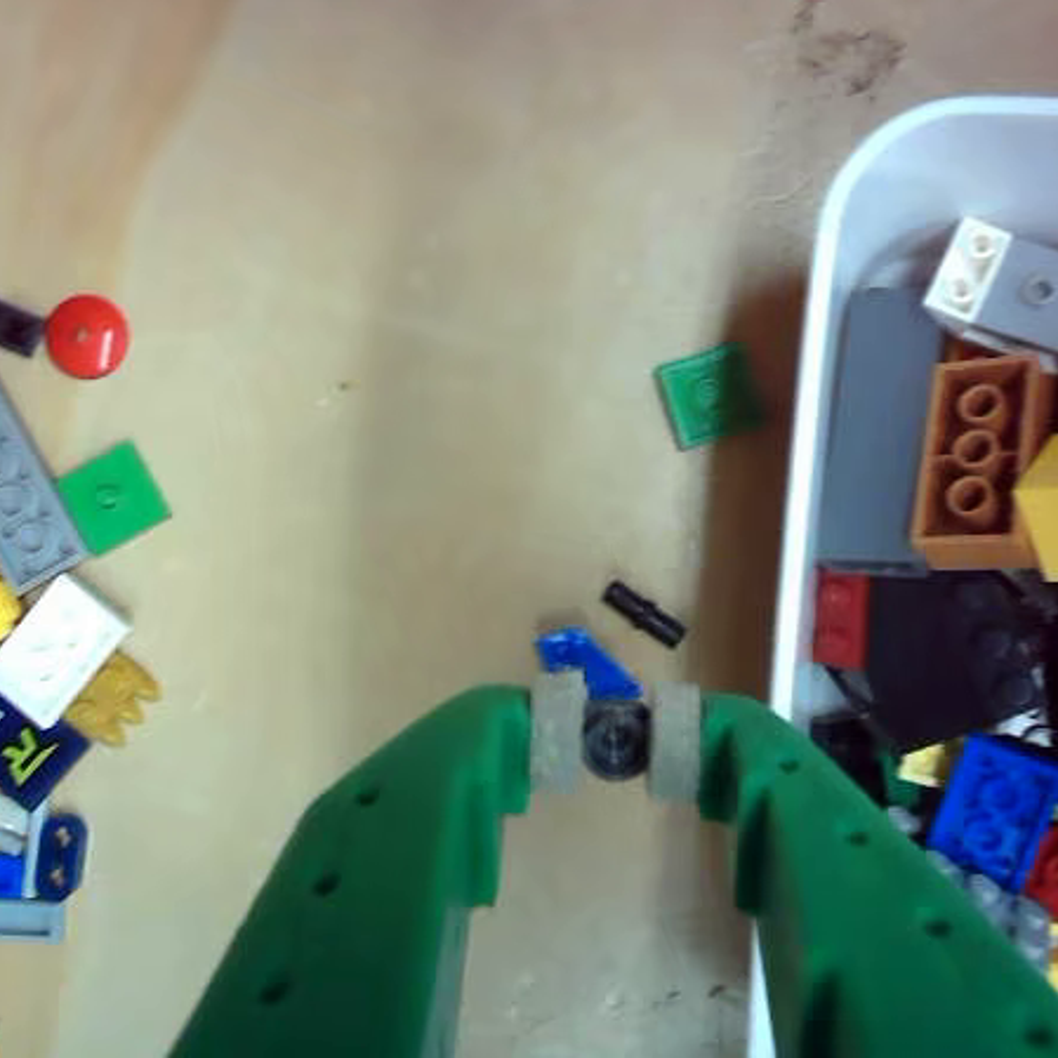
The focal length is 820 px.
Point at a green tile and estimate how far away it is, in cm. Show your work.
Position in the image: (111, 493)
Edges: (74, 519), (150, 476)
Size in pixels = √((150 - 74)² + (519 - 476)²) = 87 px
Physical size ≈ 2.0 cm
Distance = focal length × physical size / size in pixels = 820 × 2.0 / 87 = 18.9 cm
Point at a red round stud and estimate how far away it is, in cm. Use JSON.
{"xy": [83, 328], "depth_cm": 18.9}
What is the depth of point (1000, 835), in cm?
15.6
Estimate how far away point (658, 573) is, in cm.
18.4
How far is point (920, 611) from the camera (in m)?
0.16
